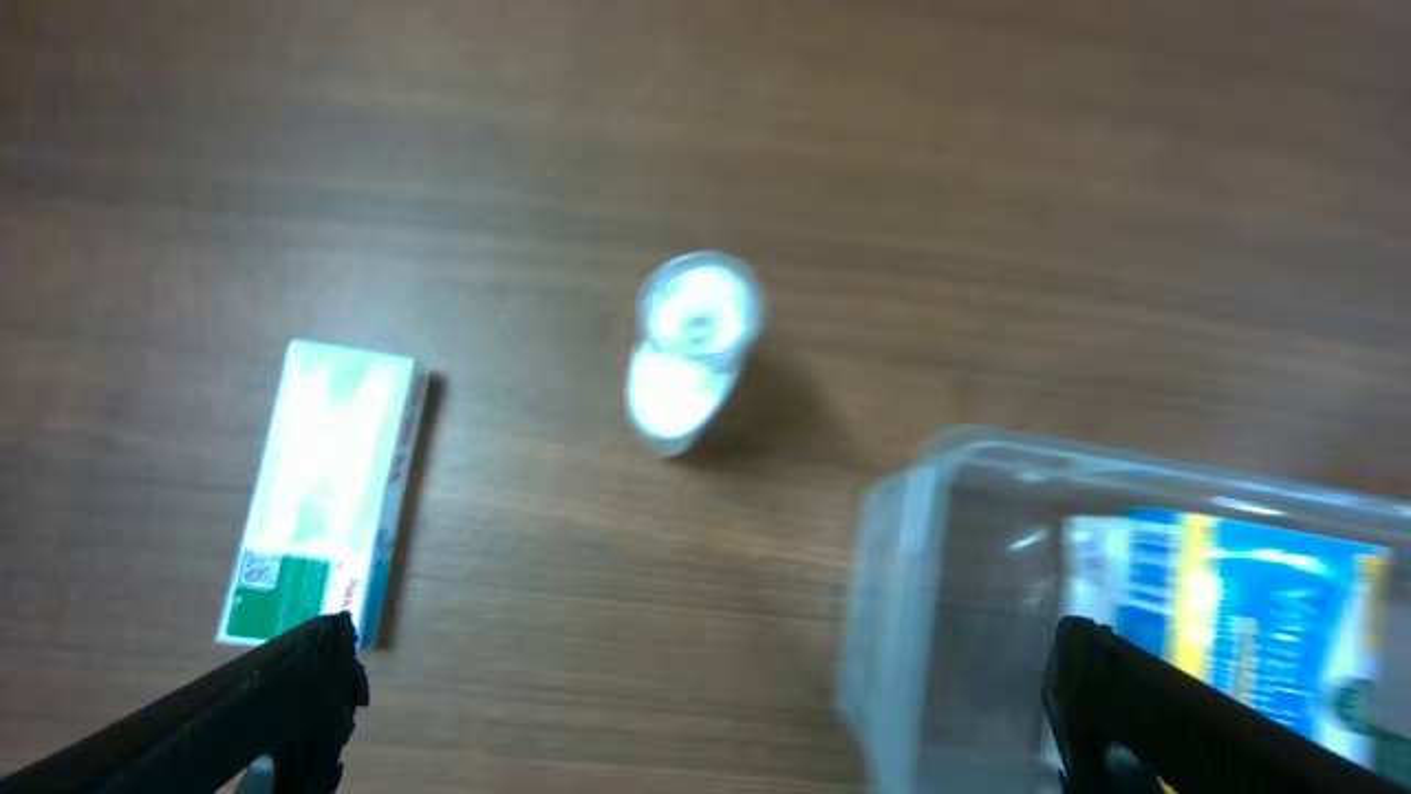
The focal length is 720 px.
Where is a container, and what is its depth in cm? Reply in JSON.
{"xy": [957, 574], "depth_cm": 31.9}
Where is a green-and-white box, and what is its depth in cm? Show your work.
Location: (331, 484)
Endpoints: (257, 486), (397, 518)
Size in pixels = sqrt((397 - 257)**2 + (518 - 486)**2) = 144 px
Actual size ~ 5.5 cm
Depth = focal length * actual size / size in pixels = 720 * 5.5 / 144 = 27.5 cm
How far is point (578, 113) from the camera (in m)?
0.35
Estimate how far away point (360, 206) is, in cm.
33.7
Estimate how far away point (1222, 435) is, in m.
0.34
